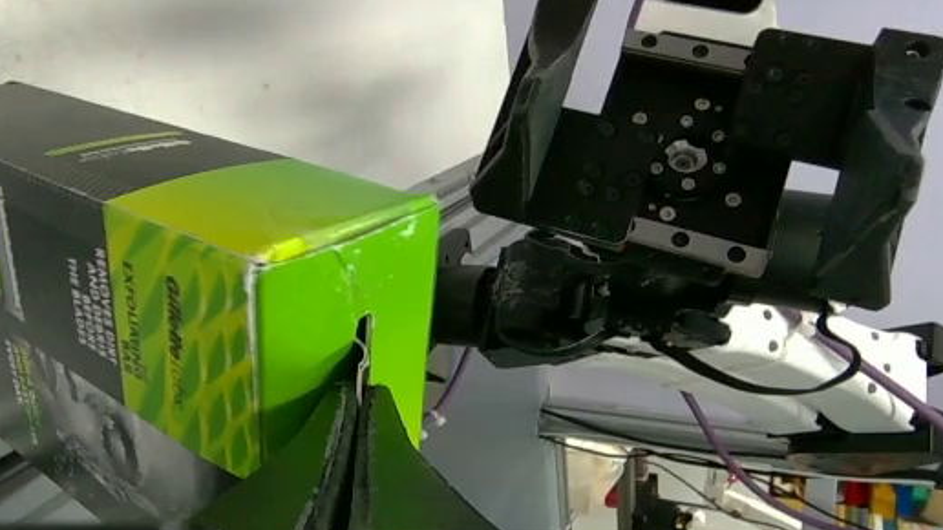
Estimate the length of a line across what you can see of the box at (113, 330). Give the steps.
True span: about 9.9 cm
Edges: (70, 490), (170, 127)
Apparent span = sqrt((170 - 70)^2 + (490 - 127)^2) = 377 px
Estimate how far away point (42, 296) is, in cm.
16.6
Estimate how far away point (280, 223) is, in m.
0.13
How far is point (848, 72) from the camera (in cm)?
26.1
